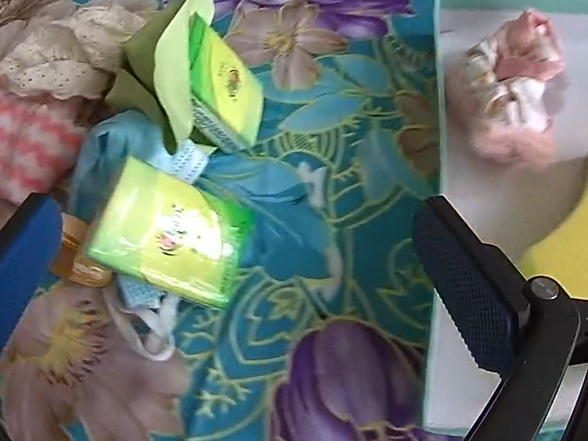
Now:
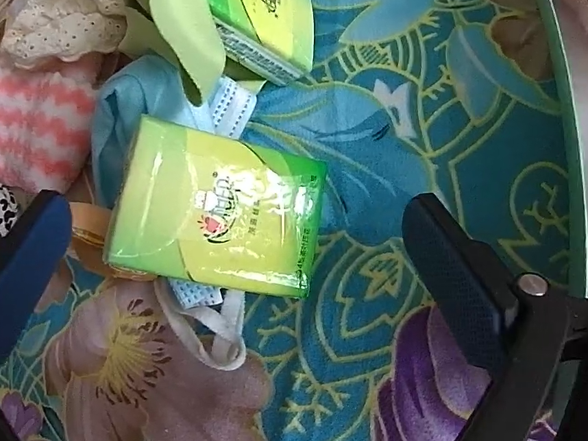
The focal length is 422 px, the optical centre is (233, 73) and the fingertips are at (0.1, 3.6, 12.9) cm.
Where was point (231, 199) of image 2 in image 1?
[183, 225]
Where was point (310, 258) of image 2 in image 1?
[230, 283]
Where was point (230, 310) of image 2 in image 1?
[165, 314]
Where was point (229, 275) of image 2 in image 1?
[174, 282]
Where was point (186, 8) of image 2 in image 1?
[174, 84]
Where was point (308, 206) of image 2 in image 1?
[236, 244]
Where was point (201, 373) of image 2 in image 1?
[133, 363]
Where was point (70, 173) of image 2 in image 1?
[42, 189]
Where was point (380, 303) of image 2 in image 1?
[281, 323]
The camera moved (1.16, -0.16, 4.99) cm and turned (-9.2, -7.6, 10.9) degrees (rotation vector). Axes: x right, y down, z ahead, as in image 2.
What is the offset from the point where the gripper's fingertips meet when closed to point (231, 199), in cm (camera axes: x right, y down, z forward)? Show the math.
Match in image 1: (183, 225)
Lens distortion: too large to triangulate
Estimated depth: about 11.7 cm
Right of the camera = (x - centre x) * depth / focal length = (231 - 233) * 11.7 / 422 = -0.1 cm
Down from the camera = (y - centre y) * depth / focal length = (199 - 73) * 11.7 / 422 = 3.5 cm
From the fingertips = (right, down, depth) - fingertips = (-0.1, 3.5, 11.7) - (0.1, 3.6, 12.9) = (-0.2, -0.1, -1.2) cm
If I closed now, would that point be between the fingertips? yes
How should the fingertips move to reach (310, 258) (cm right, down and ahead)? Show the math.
Match in image 1: (230, 283)
Lens distortion: too large to triangulate
Estimated depth: about 12.1 cm
Right of the camera: about 2.4 cm
Down from the camera: about 5.7 cm
From the fingertips = (right, down, depth) - fingertips = (2.4, 5.7, 12.1) - (0.1, 3.6, 12.9) = (2.3, 2.1, -0.8) cm
If I closed now, would that point be between the fingertips? no
